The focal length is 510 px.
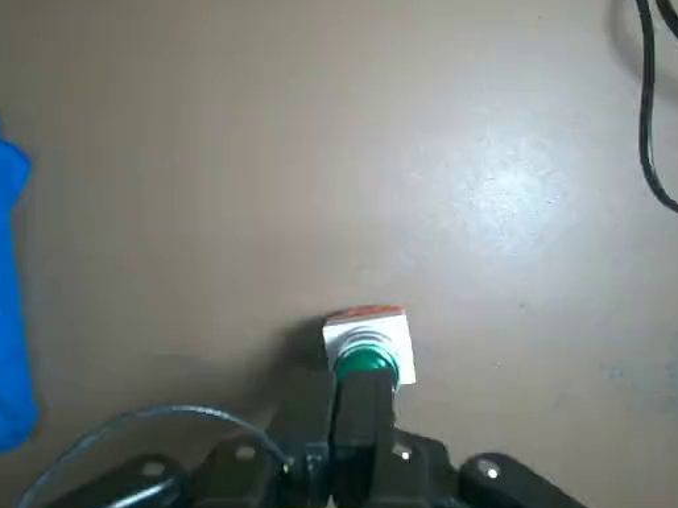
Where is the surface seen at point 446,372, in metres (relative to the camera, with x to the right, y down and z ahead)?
(0.056, 0.062, 0.266)

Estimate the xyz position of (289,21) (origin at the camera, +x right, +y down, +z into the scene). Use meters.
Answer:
(-0.025, -0.118, 0.256)

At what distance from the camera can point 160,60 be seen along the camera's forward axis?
26.3cm

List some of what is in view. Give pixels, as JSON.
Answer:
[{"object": "green button", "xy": [366, 359]}]

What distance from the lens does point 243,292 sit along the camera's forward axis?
27.1cm

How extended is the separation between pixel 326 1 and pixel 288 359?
0.606ft

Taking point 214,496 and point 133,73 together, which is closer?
point 214,496

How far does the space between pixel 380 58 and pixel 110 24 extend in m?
0.14

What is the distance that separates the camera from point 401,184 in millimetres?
259

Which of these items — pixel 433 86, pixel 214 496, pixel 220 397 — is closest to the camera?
pixel 214 496

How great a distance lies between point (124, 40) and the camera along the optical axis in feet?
0.86

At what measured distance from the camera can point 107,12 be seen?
26.3 centimetres

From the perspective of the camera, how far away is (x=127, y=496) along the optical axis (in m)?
0.09

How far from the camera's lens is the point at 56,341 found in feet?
0.92

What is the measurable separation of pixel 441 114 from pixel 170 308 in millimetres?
173

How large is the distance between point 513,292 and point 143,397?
0.20m

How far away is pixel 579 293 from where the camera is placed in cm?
25.7
